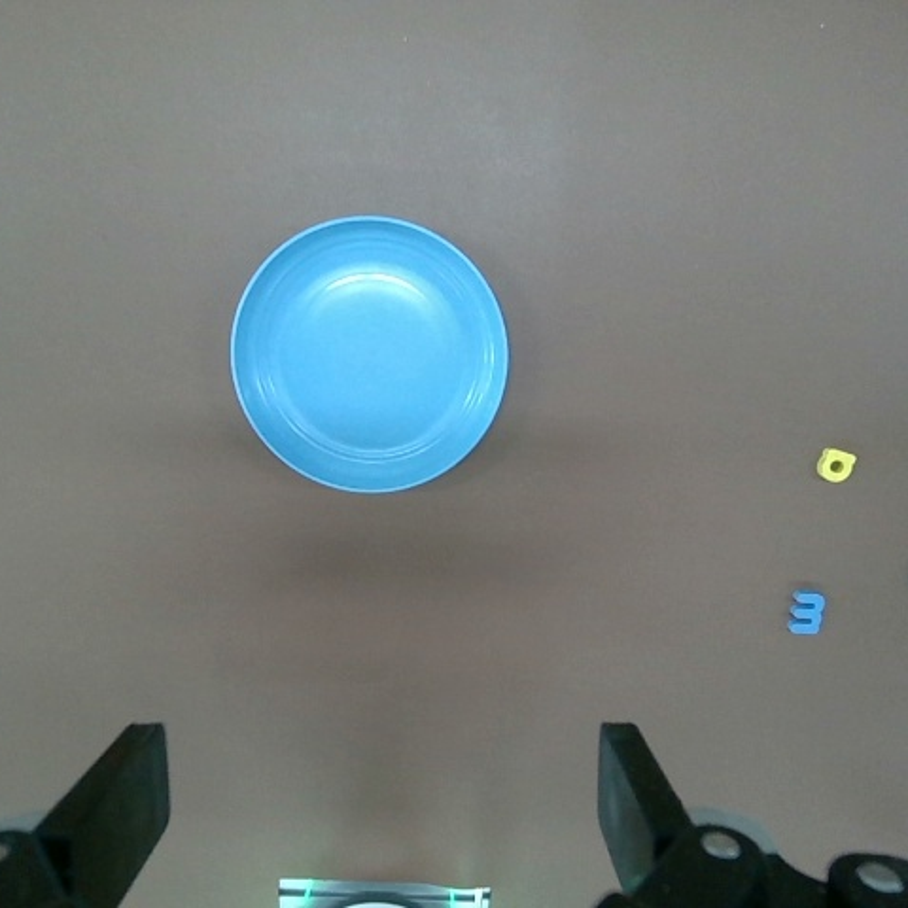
<question>How far ahead of the fingertips is the blue plate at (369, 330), measured along the gripper's pointing direction, in inches? Roughly is fine. Return JSON.</question>
<answer>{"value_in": 15}</answer>
<question>For a straight-on approach to the blue plate, what lateral and vertical repositioning does the gripper need first, in inches? Roughly is fine. Return JSON. Use signs: + is right and up.</question>
<answer>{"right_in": -1, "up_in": 5}</answer>
